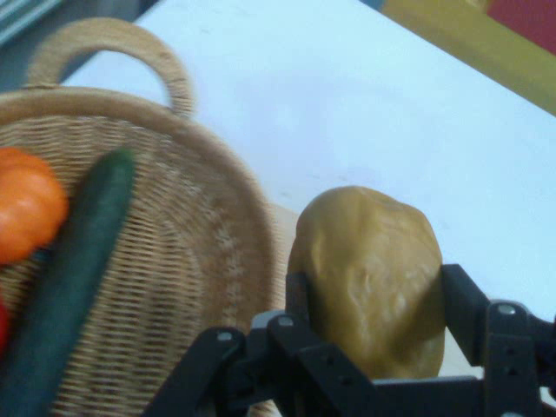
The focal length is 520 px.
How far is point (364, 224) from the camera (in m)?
0.18
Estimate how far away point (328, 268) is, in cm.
17.1
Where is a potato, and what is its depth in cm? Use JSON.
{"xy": [371, 280], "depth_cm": 16.6}
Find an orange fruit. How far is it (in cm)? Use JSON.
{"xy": [27, 208], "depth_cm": 32.1}
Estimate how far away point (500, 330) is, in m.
0.12
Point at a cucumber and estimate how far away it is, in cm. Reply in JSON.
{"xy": [65, 287], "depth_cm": 32.2}
